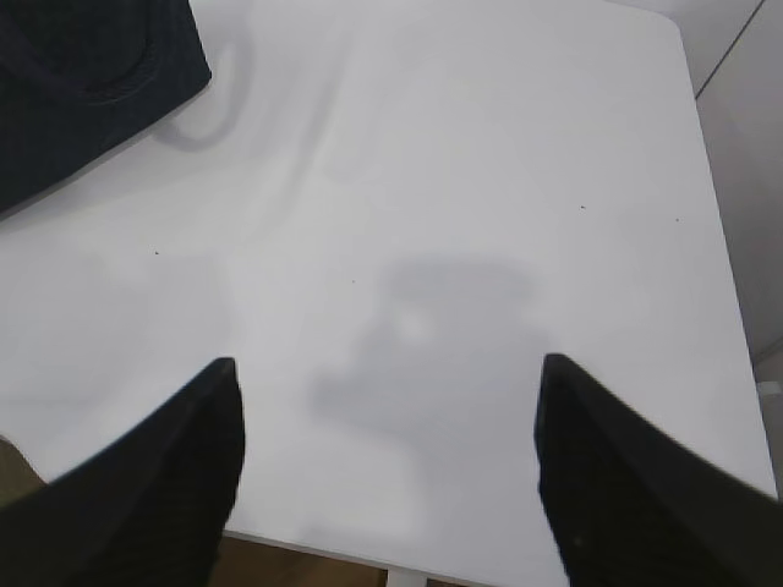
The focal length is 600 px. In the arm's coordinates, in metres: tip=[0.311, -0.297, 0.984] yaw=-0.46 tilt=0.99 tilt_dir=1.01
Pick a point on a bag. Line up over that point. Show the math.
Bag: at (87, 72)
Spot straight below the gripper: (312, 549)
Error right in the image ≈ -0.146 m
Error up in the image ≈ 0.239 m
Image right, in the arm's axes = (cos(yaw), sin(yaw)) = (cos(-0.46), sin(-0.46)) = (0.896, -0.444)
Image up, in the arm's axes = (-sin(yaw), cos(yaw)) = (0.444, 0.896)
Move = error right × image right + error up × image up = -0.146 × (0.896, -0.444) + 0.239 × (0.444, 0.896) = (-0.025, 0.279) m
Goal = tip + move = (0.311, -0.297) + (-0.025, 0.279) = (0.286, -0.018) m
Length of the move = √((-0.025)² + 0.279²) = 0.280 m
Lined up before moving (within 0.02 m)? 0.280 ≥ 0.02, so no
